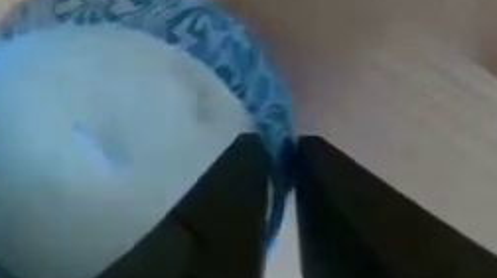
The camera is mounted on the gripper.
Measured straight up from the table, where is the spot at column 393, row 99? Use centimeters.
0.0 centimeters
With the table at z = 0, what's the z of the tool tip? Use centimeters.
2.2 centimeters
